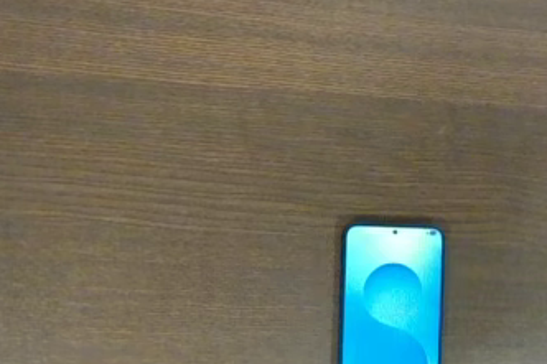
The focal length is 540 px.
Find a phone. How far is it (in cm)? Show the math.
Location: (394, 252)
Edges: (341, 332), (440, 335)
Apparent size = √((440 − 341)² + (335 − 332)²) = 99 px
Real size ≈ 7.4 cm
Distance = focal length × real size ÷ apparent size = 540 × 7.4 ÷ 99 = 40.4 cm
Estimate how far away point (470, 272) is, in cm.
40.7
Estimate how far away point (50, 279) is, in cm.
37.2
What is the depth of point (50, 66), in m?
0.373
